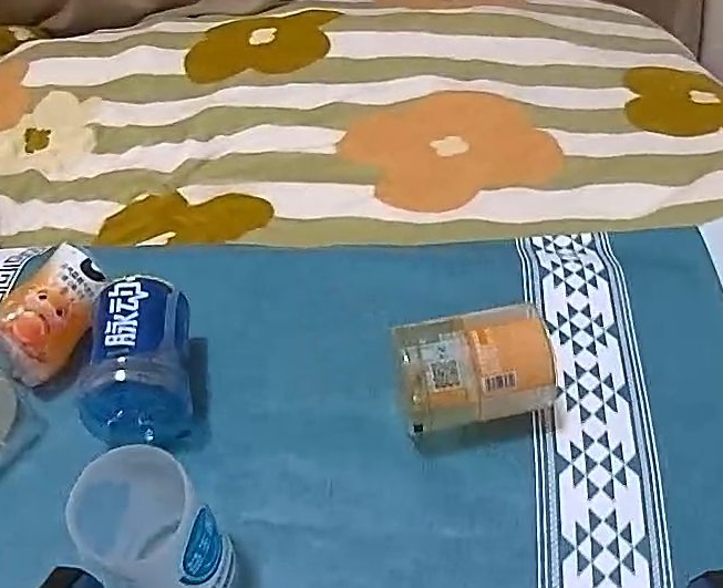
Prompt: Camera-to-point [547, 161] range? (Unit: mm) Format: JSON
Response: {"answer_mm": 848}

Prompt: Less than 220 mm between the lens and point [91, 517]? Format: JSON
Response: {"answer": false}

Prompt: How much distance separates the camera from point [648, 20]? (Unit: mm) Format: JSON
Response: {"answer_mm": 1219}

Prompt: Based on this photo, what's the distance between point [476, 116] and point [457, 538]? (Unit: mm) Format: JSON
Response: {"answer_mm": 721}

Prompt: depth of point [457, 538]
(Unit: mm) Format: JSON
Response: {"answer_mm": 323}

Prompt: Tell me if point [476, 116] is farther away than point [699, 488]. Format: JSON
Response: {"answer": true}

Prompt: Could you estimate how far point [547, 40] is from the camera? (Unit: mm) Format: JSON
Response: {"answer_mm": 1091}

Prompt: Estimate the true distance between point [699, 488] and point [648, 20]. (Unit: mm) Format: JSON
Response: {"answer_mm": 1184}

